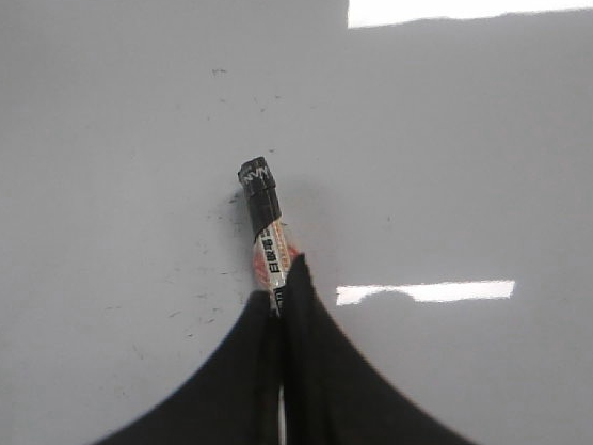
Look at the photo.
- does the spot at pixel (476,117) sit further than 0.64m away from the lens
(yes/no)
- no
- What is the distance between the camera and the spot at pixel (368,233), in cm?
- Approximately 33.8cm.
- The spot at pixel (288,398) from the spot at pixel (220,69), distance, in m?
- 0.298m or so.
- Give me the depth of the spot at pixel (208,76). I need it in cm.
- About 36.1cm.
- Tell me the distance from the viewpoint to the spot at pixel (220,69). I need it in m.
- The spot at pixel (220,69) sits about 0.362m away.
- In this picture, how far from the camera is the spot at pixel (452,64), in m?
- Somewhere near 0.358m.
